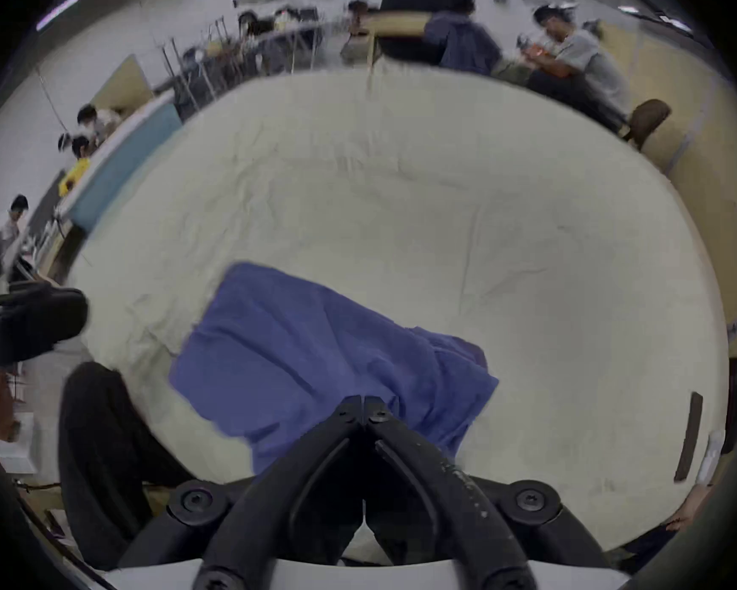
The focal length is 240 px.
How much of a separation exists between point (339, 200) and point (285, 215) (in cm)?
7.0

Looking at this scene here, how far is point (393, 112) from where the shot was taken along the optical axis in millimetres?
374

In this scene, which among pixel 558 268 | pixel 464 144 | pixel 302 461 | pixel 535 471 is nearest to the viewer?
pixel 302 461

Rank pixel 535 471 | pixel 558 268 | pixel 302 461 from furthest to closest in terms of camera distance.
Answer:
pixel 558 268, pixel 535 471, pixel 302 461

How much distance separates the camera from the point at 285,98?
461 mm

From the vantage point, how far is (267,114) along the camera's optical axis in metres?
0.43

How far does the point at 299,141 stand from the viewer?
0.35 metres

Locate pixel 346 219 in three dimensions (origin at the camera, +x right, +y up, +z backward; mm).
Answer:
(-25, 87, -268)

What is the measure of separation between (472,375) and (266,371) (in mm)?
167

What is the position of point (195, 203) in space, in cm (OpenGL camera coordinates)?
(-28.9, 15.3, -31.9)

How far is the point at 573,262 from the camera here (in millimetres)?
222

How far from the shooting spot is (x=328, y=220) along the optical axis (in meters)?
0.27

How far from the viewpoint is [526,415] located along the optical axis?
16.9cm

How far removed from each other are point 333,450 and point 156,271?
1.254ft

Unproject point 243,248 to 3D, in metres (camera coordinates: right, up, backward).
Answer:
(-0.152, 0.057, -0.266)

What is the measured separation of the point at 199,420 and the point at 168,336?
0.380ft

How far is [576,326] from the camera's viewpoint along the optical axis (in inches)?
7.60

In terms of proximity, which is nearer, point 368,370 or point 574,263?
point 368,370

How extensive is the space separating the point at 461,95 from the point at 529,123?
0.17 m

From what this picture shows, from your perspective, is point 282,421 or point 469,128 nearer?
point 282,421

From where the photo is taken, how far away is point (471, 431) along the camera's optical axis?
17.0 centimetres

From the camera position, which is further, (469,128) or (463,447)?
(469,128)

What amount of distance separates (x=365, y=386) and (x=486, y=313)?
0.13 meters
